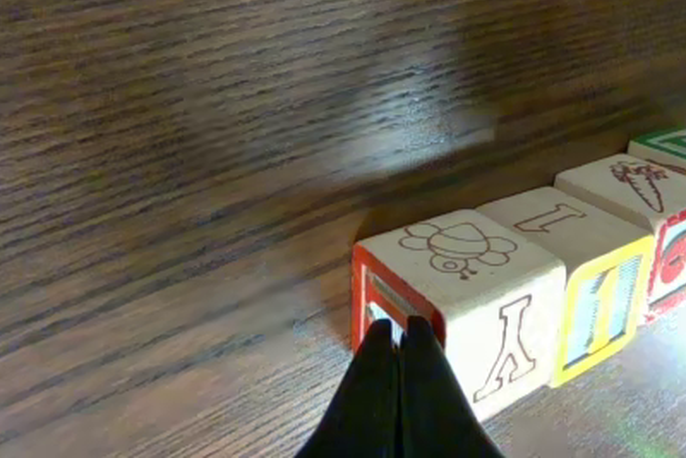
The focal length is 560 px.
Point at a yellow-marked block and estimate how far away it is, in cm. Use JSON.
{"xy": [602, 246], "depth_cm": 11.7}
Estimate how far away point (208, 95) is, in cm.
8.8
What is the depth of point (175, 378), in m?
0.100
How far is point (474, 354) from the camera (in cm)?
9.7
